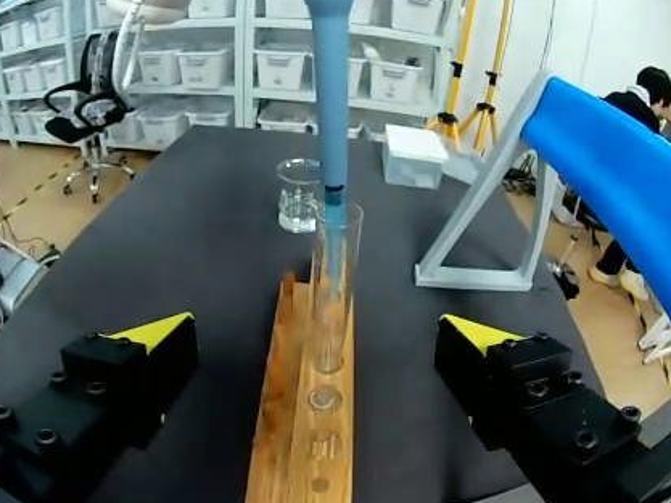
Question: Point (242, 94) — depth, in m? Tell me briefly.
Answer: Along the camera's viewing axis, point (242, 94) is 1.761 m out.

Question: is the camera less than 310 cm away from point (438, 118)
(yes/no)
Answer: yes

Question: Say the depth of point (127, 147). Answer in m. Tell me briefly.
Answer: The camera is separated from point (127, 147) by 2.003 m.

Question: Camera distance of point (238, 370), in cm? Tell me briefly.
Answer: The estimated depth of point (238, 370) from the camera is 29.5 cm.

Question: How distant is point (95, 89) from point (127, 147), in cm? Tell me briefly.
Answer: A straight line from point (127, 147) to point (95, 89) would be 56.1 cm long.

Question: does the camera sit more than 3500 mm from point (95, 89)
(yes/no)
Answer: no

